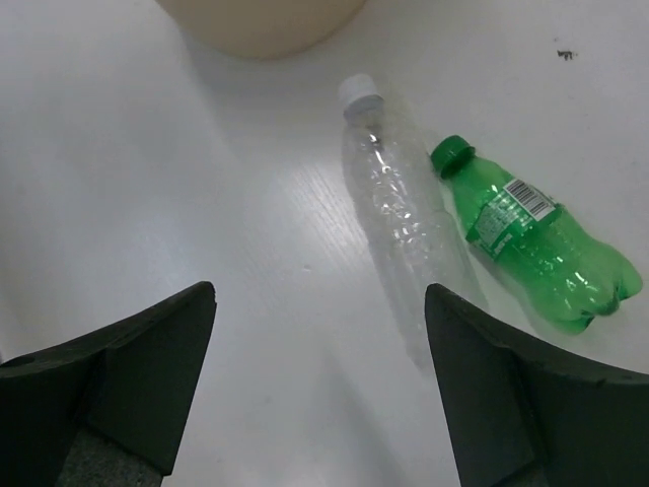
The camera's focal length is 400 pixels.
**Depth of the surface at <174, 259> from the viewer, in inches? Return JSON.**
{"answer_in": 13.5}

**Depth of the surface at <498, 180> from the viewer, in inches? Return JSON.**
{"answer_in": 10.7}

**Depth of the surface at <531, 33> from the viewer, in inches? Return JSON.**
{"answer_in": 13.0}

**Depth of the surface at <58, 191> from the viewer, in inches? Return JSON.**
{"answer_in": 14.6}

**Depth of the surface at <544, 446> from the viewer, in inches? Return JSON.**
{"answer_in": 2.6}

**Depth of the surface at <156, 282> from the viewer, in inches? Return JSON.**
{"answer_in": 13.4}

